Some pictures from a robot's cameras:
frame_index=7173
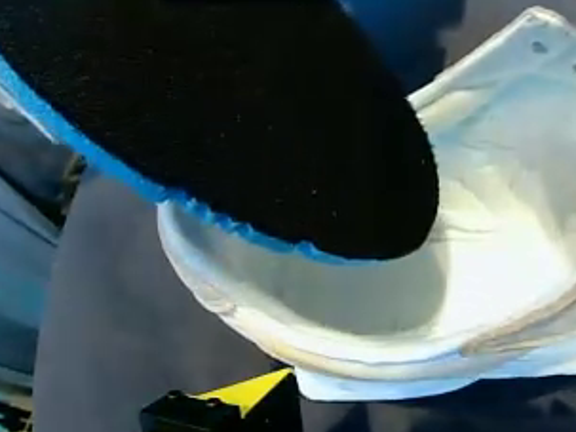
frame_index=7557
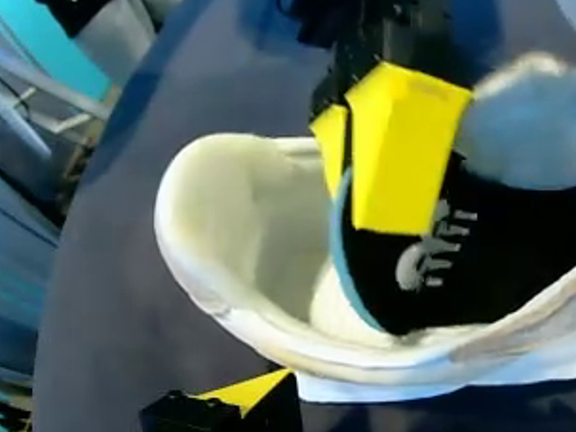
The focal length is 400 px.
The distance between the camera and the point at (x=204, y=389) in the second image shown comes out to 211 mm.
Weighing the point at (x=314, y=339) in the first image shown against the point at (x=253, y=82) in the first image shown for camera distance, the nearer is the point at (x=253, y=82) in the first image shown.
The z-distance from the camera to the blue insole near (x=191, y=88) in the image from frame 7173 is 67 mm.
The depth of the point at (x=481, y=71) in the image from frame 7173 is 102 mm.
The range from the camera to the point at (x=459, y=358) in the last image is 82 mm.
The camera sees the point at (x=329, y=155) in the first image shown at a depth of 81 mm.
